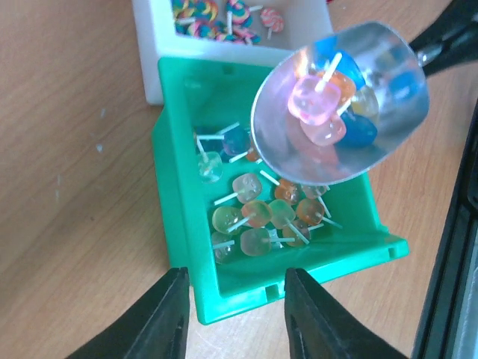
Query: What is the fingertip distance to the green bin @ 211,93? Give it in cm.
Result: 10.8 centimeters
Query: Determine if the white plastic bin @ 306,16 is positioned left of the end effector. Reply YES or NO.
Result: NO
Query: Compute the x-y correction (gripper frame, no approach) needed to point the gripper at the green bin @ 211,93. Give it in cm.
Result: left 1.5 centimeters, up 4.7 centimeters
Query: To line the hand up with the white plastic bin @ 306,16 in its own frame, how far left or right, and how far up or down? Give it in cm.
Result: right 6.2 centimeters, up 9.6 centimeters
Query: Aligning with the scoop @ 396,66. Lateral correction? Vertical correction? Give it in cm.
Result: right 8.8 centimeters, up 6.1 centimeters
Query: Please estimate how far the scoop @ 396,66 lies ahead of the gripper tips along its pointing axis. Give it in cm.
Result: 10.3 centimeters
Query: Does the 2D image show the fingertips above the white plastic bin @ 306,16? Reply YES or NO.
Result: NO
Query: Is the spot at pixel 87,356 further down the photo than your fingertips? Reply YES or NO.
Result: YES
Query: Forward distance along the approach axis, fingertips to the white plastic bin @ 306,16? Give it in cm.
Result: 22.9 centimeters
